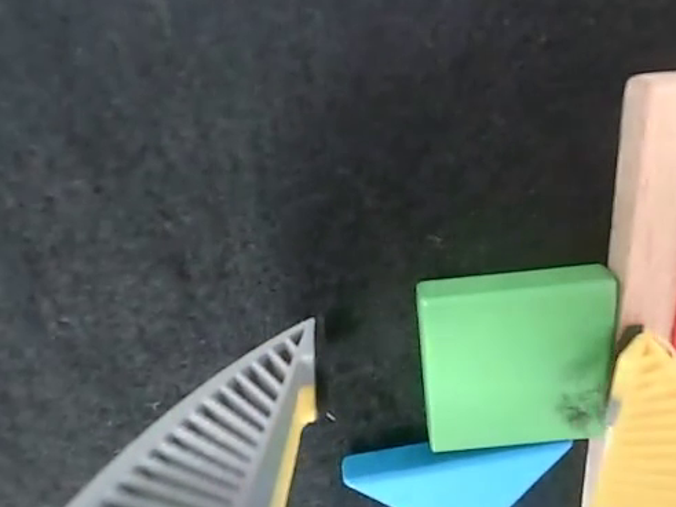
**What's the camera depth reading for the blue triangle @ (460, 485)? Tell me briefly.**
Roughly 0.124m.

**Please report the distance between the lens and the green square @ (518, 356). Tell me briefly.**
Depth: 0.111m.

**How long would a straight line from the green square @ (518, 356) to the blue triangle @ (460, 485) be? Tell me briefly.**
0.031m or so.

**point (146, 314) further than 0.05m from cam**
yes

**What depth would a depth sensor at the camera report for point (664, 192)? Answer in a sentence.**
It's roughly 0.100m from the lens.

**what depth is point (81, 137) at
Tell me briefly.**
0.102m, roughly.

